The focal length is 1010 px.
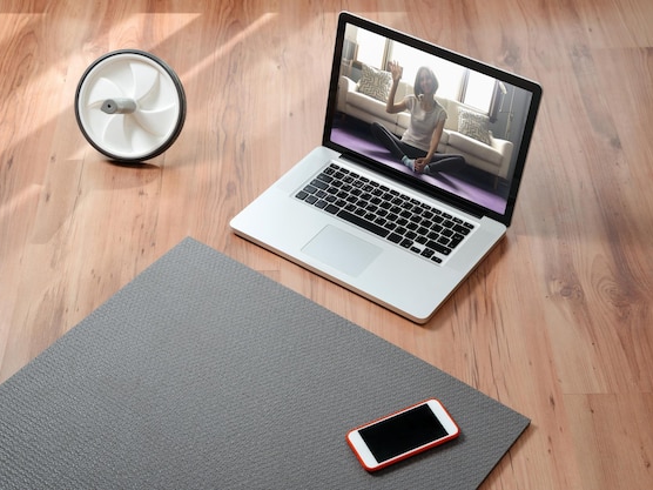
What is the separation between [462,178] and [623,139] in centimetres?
40

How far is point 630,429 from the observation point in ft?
4.46

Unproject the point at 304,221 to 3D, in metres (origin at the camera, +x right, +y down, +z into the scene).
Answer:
(-0.04, -0.04, 1.63)

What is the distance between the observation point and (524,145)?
152cm

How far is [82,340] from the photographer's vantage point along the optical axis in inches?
57.2

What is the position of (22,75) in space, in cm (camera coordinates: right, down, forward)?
(-60, -33, 197)

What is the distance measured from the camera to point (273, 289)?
5.06ft

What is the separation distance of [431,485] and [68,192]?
0.81 m

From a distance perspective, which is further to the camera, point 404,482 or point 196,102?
point 196,102

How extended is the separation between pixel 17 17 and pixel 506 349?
1.30 metres

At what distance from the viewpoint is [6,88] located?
76.3 inches

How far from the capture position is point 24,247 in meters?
1.61

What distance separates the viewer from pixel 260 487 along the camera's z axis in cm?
128

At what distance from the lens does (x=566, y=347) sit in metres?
1.47

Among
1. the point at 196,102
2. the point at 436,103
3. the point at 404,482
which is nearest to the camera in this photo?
the point at 404,482

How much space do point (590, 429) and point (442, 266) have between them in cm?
34

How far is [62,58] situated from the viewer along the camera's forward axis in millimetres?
2016

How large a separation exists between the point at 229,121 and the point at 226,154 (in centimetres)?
10

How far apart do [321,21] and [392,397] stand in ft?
3.33

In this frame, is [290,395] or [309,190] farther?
[309,190]

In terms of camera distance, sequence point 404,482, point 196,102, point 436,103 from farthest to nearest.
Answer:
point 196,102, point 436,103, point 404,482

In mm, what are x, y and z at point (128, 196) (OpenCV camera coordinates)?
(-336, -82, 1705)

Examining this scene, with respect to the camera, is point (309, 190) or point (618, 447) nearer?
point (618, 447)
